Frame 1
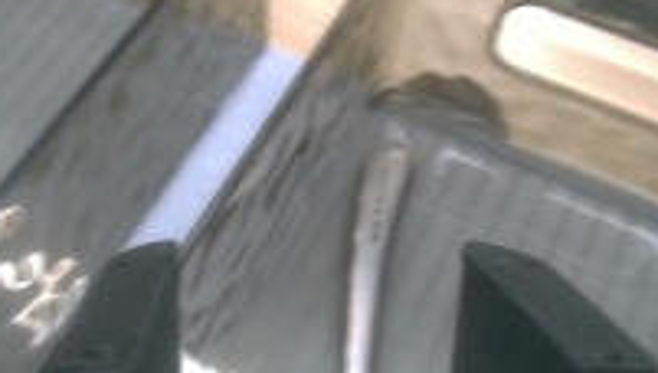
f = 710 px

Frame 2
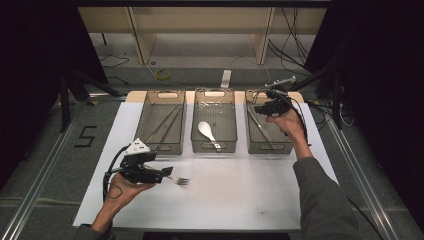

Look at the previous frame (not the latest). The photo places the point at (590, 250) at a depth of 0.249 m.
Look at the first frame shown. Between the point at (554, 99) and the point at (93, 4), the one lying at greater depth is the point at (93, 4).
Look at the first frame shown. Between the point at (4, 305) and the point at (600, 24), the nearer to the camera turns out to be the point at (4, 305).
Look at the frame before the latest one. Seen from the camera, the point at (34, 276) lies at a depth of 0.187 m.
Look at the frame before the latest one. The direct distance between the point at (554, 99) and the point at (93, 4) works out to 0.183 m.
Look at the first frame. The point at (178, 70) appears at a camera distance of 0.223 m.
